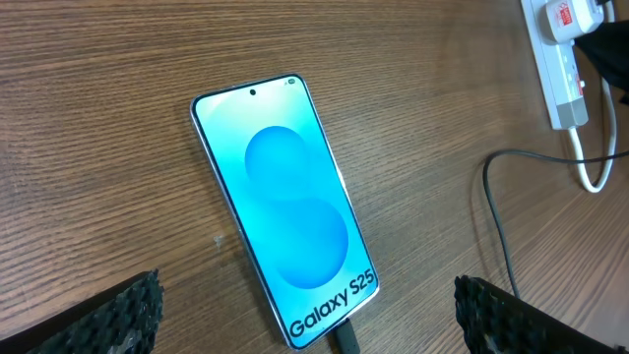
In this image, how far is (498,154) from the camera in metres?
0.316

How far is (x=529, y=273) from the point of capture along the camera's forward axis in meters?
0.326

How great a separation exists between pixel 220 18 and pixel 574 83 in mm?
420

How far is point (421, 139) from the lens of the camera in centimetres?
25.7

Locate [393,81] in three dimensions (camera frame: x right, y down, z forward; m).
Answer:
(0.061, -0.074, 0.247)

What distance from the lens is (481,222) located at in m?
0.289

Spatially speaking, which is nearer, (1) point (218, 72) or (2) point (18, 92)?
(2) point (18, 92)

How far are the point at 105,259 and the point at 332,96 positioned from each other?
6.12 inches

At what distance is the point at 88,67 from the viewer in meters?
0.141

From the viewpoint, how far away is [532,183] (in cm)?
34.9

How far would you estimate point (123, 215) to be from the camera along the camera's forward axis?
0.142 metres

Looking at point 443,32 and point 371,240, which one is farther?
point 443,32

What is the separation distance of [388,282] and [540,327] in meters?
0.162

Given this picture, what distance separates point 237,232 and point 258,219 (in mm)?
13

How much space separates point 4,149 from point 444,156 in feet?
0.899

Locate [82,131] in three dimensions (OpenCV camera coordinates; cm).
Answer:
(-10.1, -2.0, 13.8)

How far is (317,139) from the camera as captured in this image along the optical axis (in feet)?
0.627

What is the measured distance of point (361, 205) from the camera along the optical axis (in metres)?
0.216

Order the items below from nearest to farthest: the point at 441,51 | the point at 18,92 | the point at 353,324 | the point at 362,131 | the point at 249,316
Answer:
the point at 18,92, the point at 249,316, the point at 353,324, the point at 362,131, the point at 441,51

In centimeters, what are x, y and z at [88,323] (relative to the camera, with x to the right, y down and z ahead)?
(-4.8, 3.1, 6.7)

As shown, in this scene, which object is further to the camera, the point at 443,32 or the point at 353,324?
the point at 443,32

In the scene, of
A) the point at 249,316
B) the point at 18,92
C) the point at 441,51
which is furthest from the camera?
the point at 441,51
